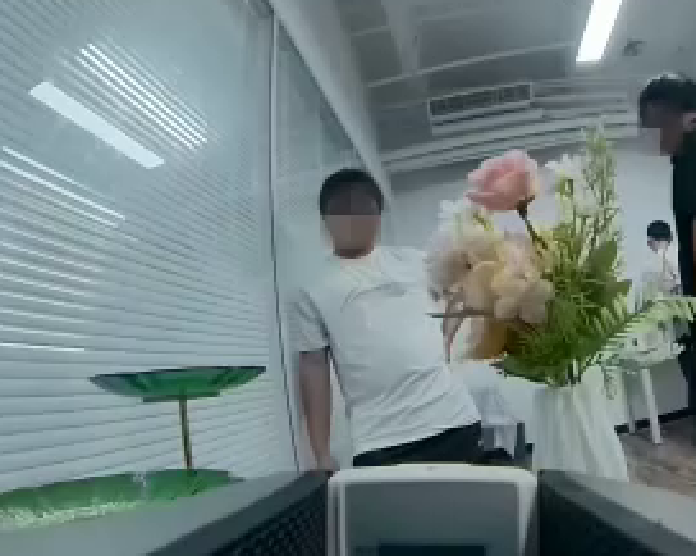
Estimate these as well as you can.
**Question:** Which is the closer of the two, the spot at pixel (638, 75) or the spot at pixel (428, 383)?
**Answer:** The spot at pixel (428, 383)

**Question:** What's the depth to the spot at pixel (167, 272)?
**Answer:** 770 mm

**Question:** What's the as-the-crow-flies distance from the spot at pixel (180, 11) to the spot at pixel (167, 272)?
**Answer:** 676 mm

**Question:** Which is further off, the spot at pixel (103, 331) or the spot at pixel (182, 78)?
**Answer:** The spot at pixel (182, 78)

